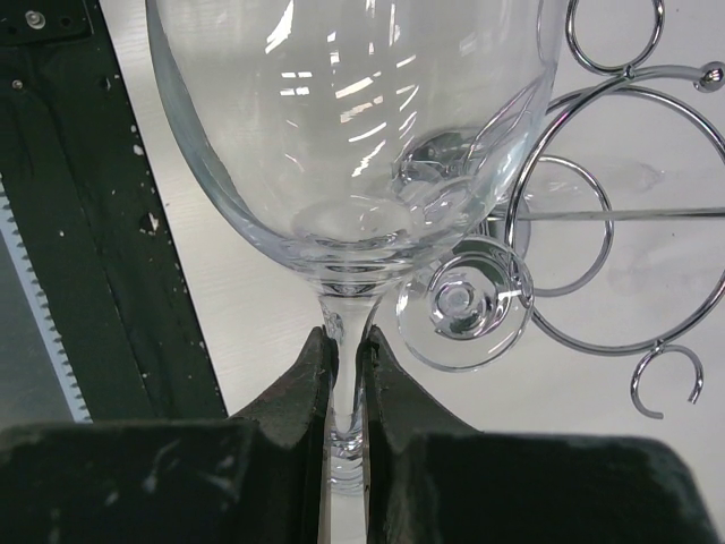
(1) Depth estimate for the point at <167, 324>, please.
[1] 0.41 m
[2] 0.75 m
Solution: 1
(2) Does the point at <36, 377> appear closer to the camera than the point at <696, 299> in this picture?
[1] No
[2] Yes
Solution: 2
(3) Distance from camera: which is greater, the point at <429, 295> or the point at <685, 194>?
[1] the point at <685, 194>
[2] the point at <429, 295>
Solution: 1
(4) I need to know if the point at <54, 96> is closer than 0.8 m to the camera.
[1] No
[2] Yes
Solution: 2
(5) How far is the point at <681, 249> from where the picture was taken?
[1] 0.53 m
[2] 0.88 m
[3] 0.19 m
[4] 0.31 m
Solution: 1
